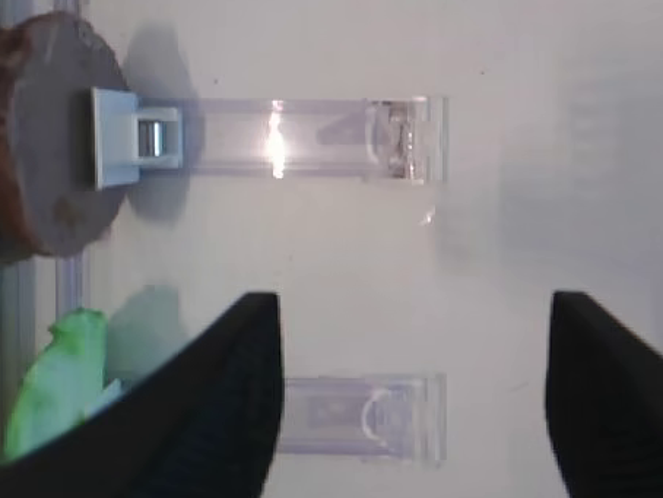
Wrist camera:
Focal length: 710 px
### Left/right offset of the brown meat patty with respect to the end effector, in mm? A rough figure will do.
Left by 129 mm.

### Could you tell me the side and height adjustment to line the gripper up with the lettuce leaf, in mm? A rough figure will do.
Left by 129 mm, down by 92 mm.

### How far does the hand have to reach forward to get level with the lettuce leaf, in mm? A rough figure will do.
118 mm.

